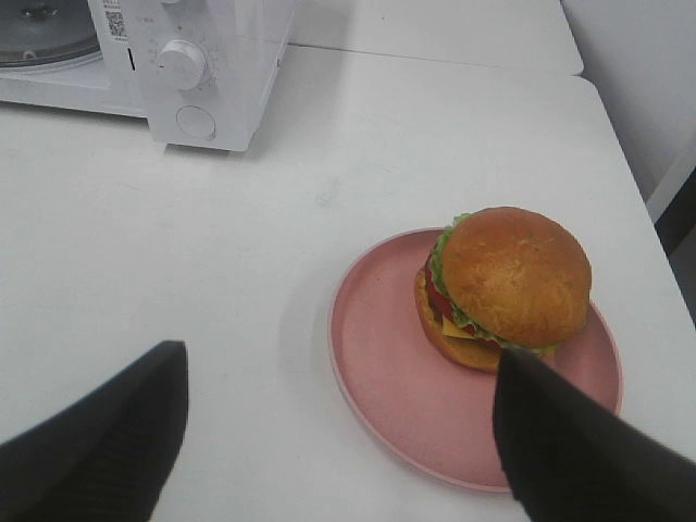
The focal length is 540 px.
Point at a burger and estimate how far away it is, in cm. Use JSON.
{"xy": [506, 287], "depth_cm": 31.8}
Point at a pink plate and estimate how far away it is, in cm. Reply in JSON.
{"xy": [402, 381], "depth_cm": 37.0}
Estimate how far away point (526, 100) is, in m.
0.620
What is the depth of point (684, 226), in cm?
60.0
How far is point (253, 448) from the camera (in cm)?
34.1
